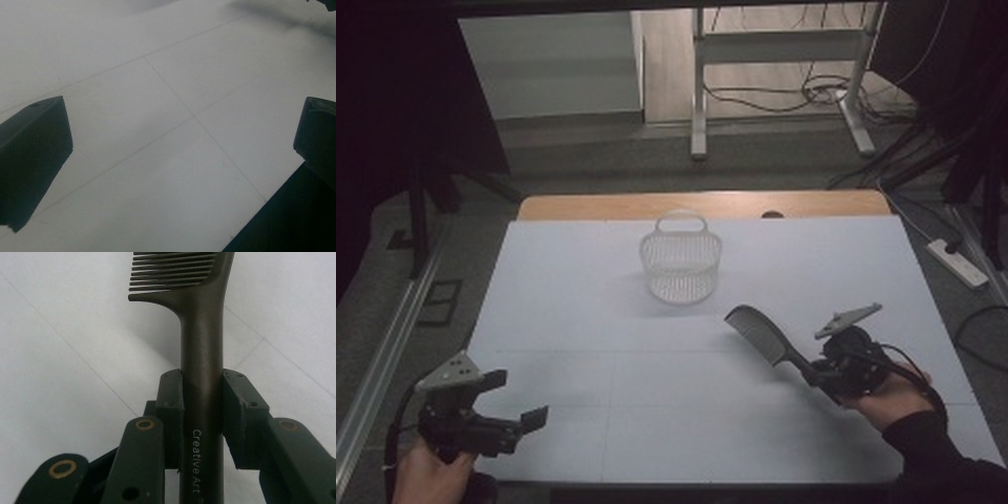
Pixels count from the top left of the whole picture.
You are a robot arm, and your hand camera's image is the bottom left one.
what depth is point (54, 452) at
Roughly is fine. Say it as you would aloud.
Fifteen centimetres
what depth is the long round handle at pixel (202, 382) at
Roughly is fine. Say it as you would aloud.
Nine centimetres
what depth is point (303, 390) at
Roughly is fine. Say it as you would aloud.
Thirteen centimetres
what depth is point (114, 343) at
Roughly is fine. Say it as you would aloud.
Sixteen centimetres
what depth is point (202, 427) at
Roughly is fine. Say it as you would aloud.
Nine centimetres
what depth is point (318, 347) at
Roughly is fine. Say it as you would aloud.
Fourteen centimetres
